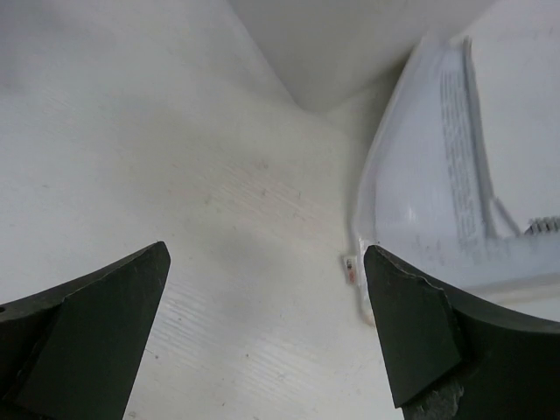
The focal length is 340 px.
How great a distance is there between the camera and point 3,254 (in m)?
0.270

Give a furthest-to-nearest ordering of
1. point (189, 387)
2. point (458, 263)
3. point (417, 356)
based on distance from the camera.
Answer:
point (458, 263)
point (189, 387)
point (417, 356)

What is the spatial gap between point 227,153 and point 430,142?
18.9 cm

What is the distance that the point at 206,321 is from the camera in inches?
11.29

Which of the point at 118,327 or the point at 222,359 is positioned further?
the point at 222,359

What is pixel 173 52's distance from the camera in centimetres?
29.8

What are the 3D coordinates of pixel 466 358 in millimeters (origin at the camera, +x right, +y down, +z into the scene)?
(38, 29, 70)

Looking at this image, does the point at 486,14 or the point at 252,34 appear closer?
the point at 252,34

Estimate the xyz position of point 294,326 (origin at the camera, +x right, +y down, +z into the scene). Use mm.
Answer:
(12, 96, 296)

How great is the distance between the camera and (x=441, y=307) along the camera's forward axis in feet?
0.270

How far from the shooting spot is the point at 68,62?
0.286 meters

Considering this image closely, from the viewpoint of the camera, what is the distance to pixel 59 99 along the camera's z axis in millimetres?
283

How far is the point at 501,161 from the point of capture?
1.065ft

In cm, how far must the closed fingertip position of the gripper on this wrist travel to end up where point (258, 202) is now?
15.2

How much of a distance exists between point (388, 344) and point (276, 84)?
25.1 cm

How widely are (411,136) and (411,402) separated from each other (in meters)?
0.267

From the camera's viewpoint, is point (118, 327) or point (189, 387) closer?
point (118, 327)

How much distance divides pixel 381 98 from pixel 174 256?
23.5 cm

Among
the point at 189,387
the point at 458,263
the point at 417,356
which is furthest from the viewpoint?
the point at 458,263

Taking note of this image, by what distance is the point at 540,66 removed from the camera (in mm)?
338

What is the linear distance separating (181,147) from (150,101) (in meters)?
0.047

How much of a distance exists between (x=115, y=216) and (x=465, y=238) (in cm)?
31.0

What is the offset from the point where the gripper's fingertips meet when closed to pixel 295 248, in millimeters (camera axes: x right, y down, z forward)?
(19, 12, 151)

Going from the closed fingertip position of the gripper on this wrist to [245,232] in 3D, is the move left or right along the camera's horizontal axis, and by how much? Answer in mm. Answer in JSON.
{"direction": "left", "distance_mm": 24}

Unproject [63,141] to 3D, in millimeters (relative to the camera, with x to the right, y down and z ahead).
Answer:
(-180, -61, 282)

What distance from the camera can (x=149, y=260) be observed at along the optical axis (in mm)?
129

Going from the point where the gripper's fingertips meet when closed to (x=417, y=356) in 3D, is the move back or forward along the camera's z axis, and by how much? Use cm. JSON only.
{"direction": "back", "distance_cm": 5.4}
